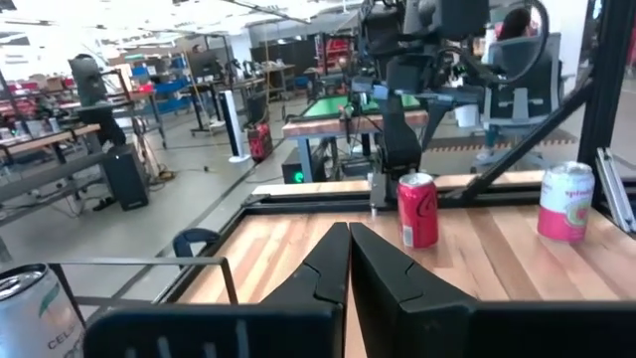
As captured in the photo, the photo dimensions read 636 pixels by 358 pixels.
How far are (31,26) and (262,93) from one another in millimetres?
3057

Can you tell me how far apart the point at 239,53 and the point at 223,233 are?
479.0cm

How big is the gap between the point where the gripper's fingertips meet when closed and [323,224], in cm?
59.7

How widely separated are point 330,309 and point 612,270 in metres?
0.602

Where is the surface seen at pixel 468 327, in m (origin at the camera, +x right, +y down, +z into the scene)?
(0.017, 0.017, 0.037)

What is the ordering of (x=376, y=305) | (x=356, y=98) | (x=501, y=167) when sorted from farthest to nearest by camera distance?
(x=356, y=98), (x=501, y=167), (x=376, y=305)

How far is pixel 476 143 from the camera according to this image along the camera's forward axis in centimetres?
356.9

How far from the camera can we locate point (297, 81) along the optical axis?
16.465 ft

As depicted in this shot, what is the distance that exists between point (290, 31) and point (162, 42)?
1893 mm

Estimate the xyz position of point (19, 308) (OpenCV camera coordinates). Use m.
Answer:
(-0.233, 0.098, 0.247)

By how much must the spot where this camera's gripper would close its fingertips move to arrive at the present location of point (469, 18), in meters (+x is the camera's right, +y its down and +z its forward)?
(0.156, -0.201, 0.246)

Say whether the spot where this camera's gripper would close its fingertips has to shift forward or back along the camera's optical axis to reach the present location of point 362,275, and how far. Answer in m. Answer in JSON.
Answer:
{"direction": "back", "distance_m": 0.026}

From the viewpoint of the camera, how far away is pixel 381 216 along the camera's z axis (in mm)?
699

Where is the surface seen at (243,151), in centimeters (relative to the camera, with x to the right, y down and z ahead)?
(-110.1, -43.7, 465.6)

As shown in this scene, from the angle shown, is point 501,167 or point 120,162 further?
point 120,162

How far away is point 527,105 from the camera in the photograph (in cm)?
225.4

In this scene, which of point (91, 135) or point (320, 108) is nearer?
point (320, 108)

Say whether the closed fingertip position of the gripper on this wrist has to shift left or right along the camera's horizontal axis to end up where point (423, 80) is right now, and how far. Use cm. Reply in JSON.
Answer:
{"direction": "right", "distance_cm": 12.2}

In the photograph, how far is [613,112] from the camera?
56.1 cm

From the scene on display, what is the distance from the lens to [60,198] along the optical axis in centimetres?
339.6

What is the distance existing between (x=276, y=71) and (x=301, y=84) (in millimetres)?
422

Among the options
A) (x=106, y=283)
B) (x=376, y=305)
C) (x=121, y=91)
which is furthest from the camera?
(x=121, y=91)

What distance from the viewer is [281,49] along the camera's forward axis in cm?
487.7

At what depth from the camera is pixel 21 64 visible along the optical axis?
4.198m

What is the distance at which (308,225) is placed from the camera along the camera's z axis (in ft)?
2.318

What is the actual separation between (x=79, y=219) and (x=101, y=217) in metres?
0.246
